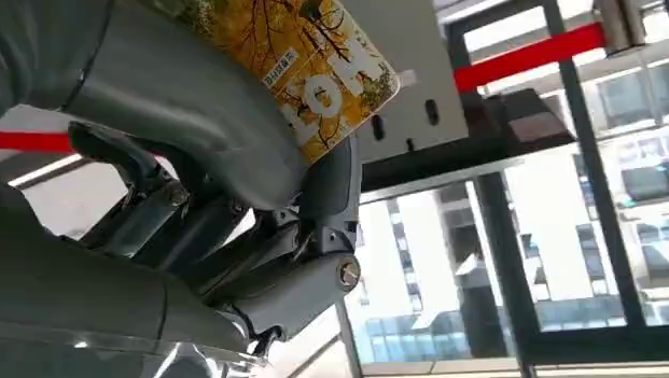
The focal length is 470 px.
the spot at (543,357) z-depth ... 3.2 m
distance from camera to the spot at (630,98) ... 3.0 m
less depth (the spot at (404,301) vs the spot at (597,235)) ... the spot at (597,235)
